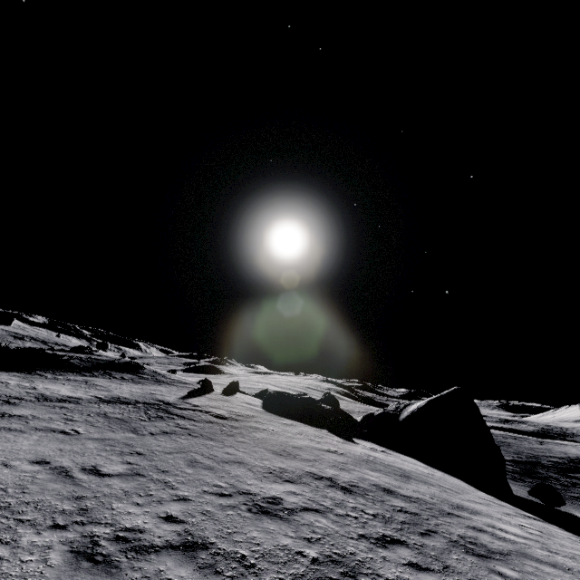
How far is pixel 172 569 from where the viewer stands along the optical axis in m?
5.38

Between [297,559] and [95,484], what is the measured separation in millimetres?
5984

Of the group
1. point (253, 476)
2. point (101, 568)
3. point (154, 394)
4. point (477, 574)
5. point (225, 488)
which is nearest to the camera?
point (101, 568)

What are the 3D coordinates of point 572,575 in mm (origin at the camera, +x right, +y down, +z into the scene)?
(7210, 7279, 7406)

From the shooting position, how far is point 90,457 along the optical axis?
10.0 meters

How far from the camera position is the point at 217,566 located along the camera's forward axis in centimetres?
562

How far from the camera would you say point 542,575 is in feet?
23.5

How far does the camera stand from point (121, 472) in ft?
30.1

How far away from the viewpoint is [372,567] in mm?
6312

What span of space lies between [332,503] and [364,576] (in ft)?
11.5

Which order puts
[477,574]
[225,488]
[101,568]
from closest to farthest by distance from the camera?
[101,568] → [477,574] → [225,488]

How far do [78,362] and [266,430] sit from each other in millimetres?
27486

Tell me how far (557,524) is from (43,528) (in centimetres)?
1846

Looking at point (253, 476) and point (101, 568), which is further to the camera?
point (253, 476)

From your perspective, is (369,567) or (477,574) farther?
(477,574)

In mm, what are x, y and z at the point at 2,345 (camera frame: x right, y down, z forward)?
(-32308, 6258, 32562)

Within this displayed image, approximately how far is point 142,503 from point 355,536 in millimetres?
5601

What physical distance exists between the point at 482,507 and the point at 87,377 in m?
32.3

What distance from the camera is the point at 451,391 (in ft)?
85.6

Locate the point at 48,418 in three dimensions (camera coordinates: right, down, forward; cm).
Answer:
(-1158, 615, 1391)

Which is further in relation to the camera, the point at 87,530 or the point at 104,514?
the point at 104,514

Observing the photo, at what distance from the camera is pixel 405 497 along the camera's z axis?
1101 cm

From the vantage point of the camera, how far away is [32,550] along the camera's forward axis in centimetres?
530
